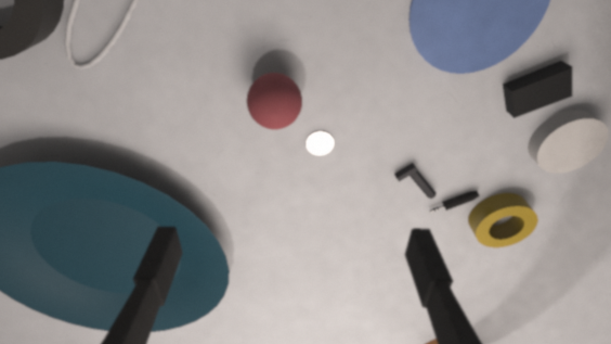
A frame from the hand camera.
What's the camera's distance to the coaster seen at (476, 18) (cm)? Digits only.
23.2
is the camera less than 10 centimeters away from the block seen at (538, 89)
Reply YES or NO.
NO
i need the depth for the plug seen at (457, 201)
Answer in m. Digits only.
0.325
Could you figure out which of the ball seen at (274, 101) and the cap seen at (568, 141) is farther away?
cap
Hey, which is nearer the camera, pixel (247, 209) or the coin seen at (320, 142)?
coin seen at (320, 142)
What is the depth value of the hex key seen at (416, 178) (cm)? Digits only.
30.7
